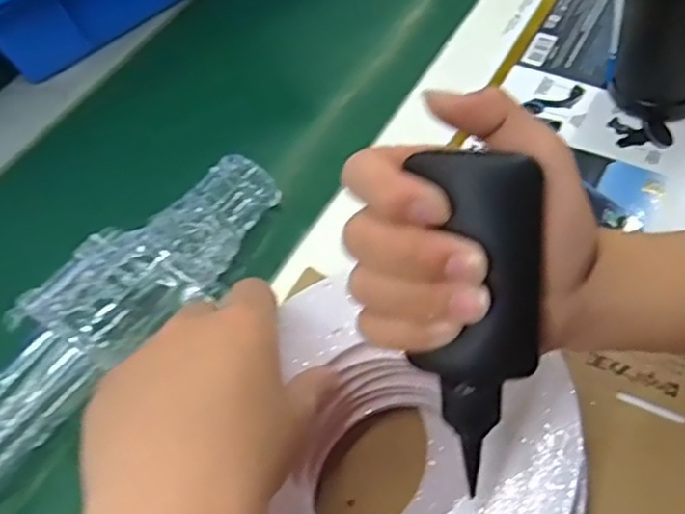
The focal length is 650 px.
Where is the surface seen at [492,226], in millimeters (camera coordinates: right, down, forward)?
(58, -12, 244)

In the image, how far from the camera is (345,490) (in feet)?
1.397

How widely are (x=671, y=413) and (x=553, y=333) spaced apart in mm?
187

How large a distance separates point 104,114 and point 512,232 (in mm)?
643

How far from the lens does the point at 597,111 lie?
0.532 m

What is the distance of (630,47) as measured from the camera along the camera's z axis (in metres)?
0.475

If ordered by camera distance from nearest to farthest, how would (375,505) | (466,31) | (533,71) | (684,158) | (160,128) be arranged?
(375,505) < (684,158) < (533,71) < (466,31) < (160,128)

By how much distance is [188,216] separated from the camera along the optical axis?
0.519 metres

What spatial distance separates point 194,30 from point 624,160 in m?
0.564

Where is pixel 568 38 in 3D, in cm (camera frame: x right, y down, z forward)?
(21.7, -21.0, 58.5)

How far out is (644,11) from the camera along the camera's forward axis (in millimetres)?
441

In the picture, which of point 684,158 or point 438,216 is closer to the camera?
point 438,216

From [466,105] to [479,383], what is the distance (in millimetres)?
112

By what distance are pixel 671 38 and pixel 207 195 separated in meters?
0.374

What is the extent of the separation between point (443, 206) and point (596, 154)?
0.325m

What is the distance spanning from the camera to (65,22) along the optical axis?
2.230ft

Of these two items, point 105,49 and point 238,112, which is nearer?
point 105,49

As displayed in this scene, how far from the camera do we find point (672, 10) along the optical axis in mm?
430

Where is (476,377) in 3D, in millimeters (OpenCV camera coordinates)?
(55, 49, 263)

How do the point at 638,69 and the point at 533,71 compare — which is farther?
the point at 533,71

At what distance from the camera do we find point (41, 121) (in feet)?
2.283

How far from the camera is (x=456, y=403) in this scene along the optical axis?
26.8 cm

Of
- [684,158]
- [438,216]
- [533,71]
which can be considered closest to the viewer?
[438,216]
